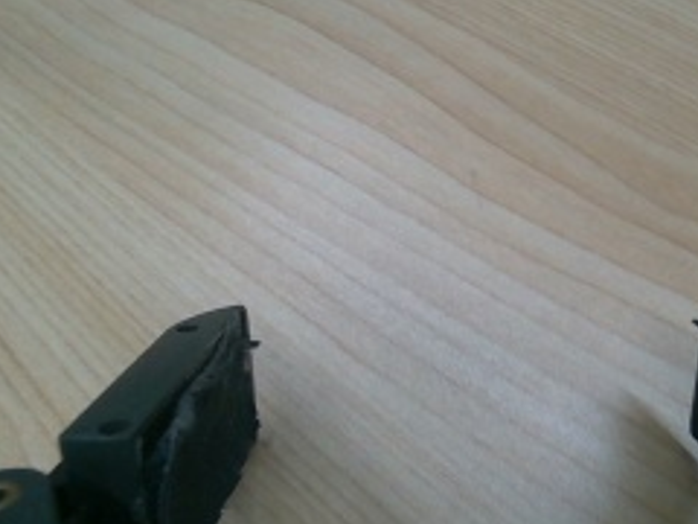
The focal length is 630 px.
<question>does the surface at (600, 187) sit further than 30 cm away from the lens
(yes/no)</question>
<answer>no</answer>
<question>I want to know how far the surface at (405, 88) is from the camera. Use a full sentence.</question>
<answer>Seen from the camera, the surface at (405, 88) lies at a depth of 15.0 cm.</answer>
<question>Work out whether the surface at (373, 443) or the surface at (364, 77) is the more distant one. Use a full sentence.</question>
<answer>Ranking the surface at (373, 443) and the surface at (364, 77) by depth, the farther comes out as the surface at (364, 77).</answer>
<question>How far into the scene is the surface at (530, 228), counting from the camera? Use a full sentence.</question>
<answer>Looking through the camera, the surface at (530, 228) is about 12.6 cm away.</answer>
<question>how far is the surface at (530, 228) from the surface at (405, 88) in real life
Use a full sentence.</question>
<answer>The real-world distance between the surface at (405, 88) and the surface at (530, 228) is approximately 4.7 cm.</answer>
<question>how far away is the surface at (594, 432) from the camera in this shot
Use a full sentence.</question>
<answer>The camera's distance to the surface at (594, 432) comes out to 10.2 cm.</answer>
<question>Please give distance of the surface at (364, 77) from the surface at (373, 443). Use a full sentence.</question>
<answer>From the surface at (364, 77) to the surface at (373, 443) it is 8.8 cm.</answer>
